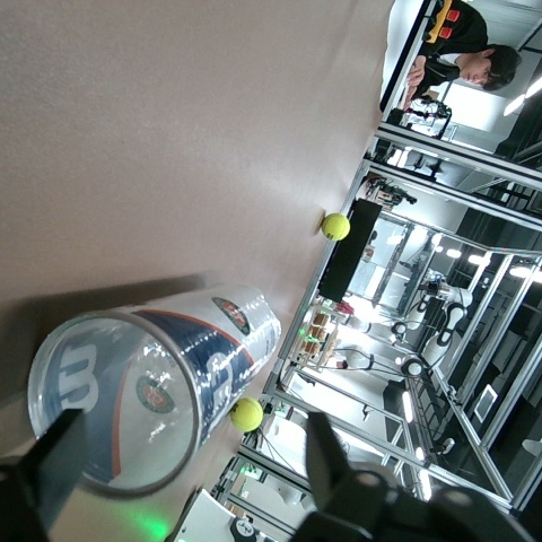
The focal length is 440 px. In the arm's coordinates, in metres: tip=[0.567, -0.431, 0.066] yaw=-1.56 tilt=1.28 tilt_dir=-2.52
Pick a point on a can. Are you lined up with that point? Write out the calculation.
Can: at (156, 372)
Going straight down, the gripper lands at: (66, 371)
Error right in the picture ≈ 0.021 m
Error up in the picture ≈ -0.016 m
Picture right, in the arm's axes = (cos(yaw), sin(yaw)) = (cos(-1.56), sin(-1.56)) = (0.011, -1.000)
Picture up, in the arm's axes = (-sin(yaw), cos(yaw)) = (1.000, 0.011)
Move = error right · picture right + error up · picture up = 0.021 · (0.011, -1.000) + (-0.016) · (1.000, 0.011) = (-0.016, -0.021) m
Target = tip + move = (0.567, -0.431) + (-0.016, -0.021) = (0.551, -0.452) m
Distance to move = √((-0.016)² + (-0.021)²) = 0.026 m
Lined up (within 0.02 m)? 0.026 ≥ 0.02, so no
